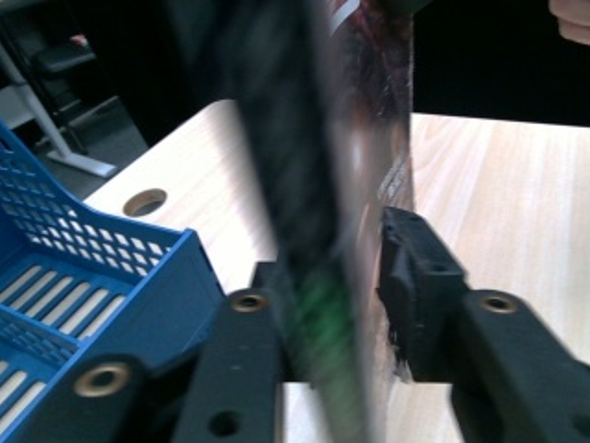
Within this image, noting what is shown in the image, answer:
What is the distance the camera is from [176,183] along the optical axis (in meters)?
0.47

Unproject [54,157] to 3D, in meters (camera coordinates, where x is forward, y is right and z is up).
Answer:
(1.998, -1.168, 0.310)

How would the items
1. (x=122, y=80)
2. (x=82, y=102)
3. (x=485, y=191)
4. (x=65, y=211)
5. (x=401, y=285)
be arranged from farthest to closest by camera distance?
1. (x=82, y=102)
2. (x=122, y=80)
3. (x=485, y=191)
4. (x=65, y=211)
5. (x=401, y=285)

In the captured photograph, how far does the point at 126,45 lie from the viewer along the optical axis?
57.19 inches

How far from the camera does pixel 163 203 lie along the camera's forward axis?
44.7 cm

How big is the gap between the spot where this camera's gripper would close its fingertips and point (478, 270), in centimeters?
22.8

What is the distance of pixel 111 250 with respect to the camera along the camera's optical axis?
1.077ft

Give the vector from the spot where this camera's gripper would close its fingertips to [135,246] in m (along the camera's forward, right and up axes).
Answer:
(0.189, -0.133, -0.011)

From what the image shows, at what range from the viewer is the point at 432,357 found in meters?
0.08

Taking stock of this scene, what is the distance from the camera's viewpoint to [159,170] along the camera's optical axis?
50.3 centimetres

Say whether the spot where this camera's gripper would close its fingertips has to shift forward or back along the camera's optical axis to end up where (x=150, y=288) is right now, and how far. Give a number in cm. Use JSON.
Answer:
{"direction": "forward", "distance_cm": 11.1}

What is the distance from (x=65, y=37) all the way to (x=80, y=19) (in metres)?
0.96

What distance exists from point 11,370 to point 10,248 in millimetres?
140

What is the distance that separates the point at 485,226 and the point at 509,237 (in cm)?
2.1

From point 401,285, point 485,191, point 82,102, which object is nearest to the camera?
point 401,285

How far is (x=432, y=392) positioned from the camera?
0.23 metres

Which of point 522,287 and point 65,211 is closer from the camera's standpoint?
point 522,287

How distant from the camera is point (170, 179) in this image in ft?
1.58

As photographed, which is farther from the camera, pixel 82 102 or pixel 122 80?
pixel 82 102

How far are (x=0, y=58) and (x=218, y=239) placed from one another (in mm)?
1797

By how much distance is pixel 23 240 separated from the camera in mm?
407

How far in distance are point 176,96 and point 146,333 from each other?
1.63m

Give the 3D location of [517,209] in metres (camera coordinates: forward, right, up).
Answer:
(0.340, 0.195, 0.011)

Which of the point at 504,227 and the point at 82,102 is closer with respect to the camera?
the point at 504,227

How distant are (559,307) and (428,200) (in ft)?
0.47

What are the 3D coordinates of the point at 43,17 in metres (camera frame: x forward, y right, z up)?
(2.015, -1.232, 1.001)

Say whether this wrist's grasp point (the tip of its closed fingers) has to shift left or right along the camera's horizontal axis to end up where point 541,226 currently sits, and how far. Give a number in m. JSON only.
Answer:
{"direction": "right", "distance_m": 0.189}
